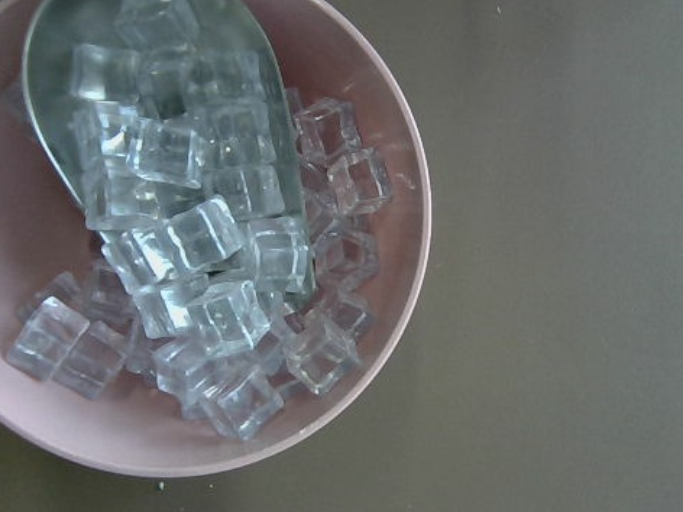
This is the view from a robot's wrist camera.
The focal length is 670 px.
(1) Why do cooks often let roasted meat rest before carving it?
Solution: Resting helps the meat hold on to its juices when it is cut.
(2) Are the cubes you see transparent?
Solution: Yes, the cubes are clear and see-through.
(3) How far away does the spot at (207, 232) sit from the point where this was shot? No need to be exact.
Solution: 262 millimetres
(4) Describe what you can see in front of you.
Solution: A round pink bowl holds many clear cubes that look like ice. A metal scoop rests inside it, loaded with more of the cubes. The bowl sits on a plain grey-brown surface, and part of it is cut off at the left.
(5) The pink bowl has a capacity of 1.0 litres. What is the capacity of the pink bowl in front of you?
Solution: 1.0 litres
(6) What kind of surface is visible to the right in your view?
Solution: A plain grey-brown surface
